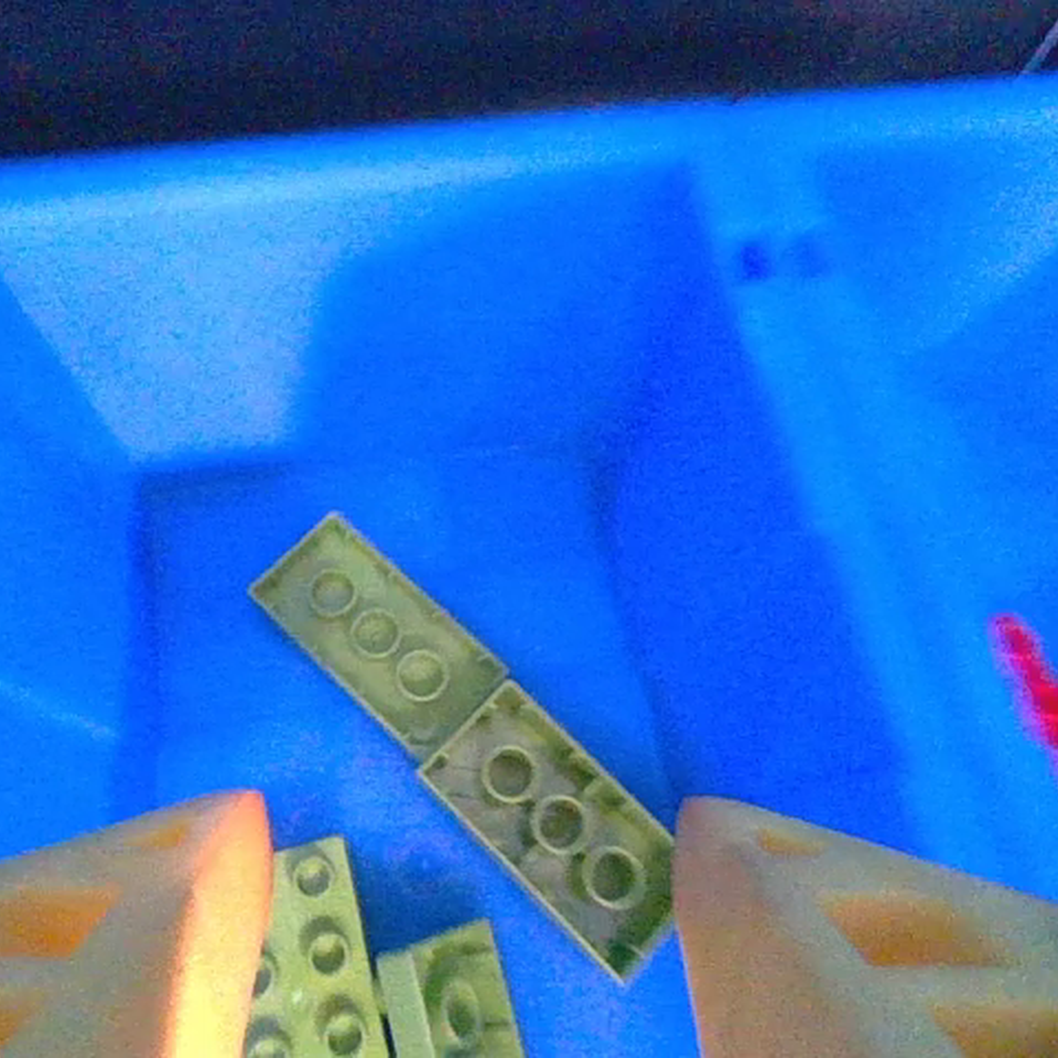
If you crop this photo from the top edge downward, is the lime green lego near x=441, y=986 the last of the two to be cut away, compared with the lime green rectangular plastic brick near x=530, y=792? Yes.
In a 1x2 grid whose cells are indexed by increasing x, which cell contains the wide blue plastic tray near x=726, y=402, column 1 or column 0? Column 1.
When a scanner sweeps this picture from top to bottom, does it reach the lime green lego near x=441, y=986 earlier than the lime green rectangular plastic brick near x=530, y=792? No.
